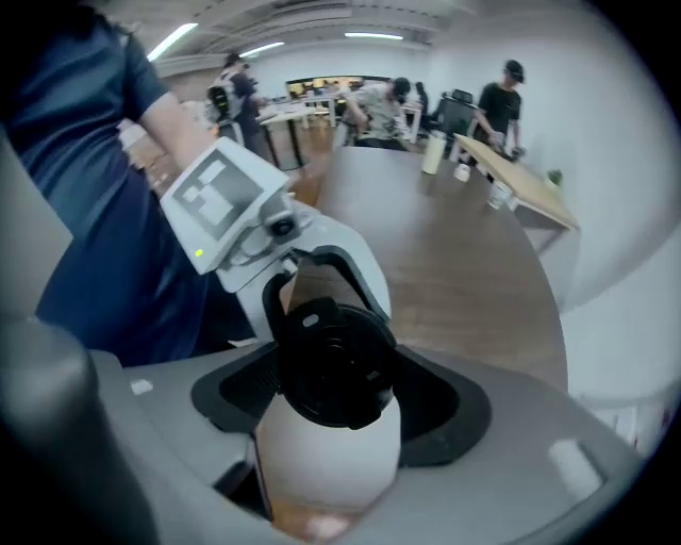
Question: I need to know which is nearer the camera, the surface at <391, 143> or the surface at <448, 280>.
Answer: the surface at <448, 280>

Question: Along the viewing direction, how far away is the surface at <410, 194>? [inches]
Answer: 18.7 in

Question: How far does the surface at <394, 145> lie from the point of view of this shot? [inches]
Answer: 44.9 in

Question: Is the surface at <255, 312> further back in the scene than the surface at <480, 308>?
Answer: no

